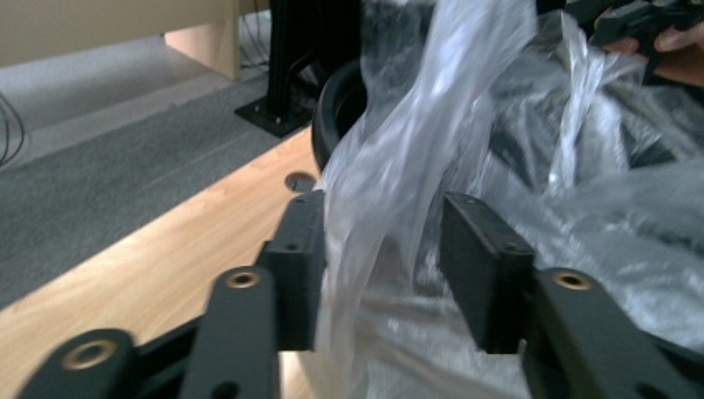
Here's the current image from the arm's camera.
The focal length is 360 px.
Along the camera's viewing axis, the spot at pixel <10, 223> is 114 centimetres out.
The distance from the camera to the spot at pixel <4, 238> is 110 centimetres.
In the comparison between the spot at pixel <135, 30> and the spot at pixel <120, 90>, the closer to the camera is the spot at pixel <135, 30>.
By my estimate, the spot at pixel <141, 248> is 42 centimetres from the camera.
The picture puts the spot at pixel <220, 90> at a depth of 191 centimetres.
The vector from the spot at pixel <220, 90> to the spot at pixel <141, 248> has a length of 168 centimetres.
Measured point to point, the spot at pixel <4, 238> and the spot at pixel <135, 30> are 92 centimetres apart.
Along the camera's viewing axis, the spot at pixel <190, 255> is 42 centimetres out.
